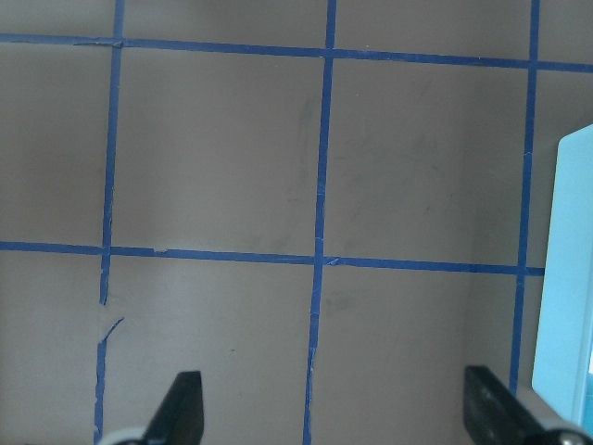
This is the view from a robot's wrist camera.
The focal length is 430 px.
If I drew a straight line from the point at (x=112, y=322) to the point at (x=299, y=40), how long would it be?
(A) 115.5 cm
(B) 39.2 cm
(C) 67.3 cm
(B)
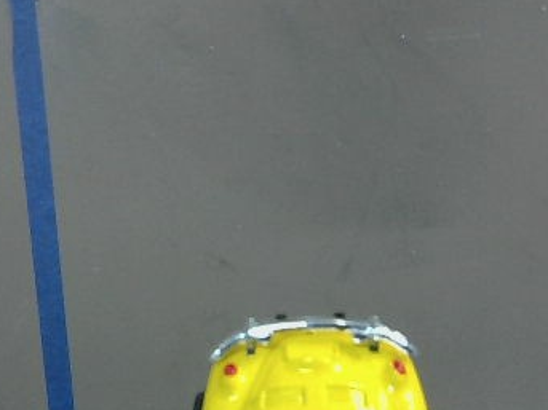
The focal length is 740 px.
If I drew a straight line from the point at (x=77, y=259) to the point at (x=192, y=98), how long would it be?
(A) 7.5 cm
(B) 4.4 cm
(C) 2.6 cm
(D) 12.8 cm
(A)
